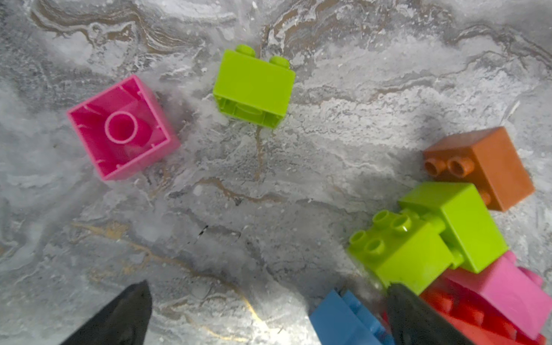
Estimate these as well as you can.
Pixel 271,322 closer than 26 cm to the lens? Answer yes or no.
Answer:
Yes
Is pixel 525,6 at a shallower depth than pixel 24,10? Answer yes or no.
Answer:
No
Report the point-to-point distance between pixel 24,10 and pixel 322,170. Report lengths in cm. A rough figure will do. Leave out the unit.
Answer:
17
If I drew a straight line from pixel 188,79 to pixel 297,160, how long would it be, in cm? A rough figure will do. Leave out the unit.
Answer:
7
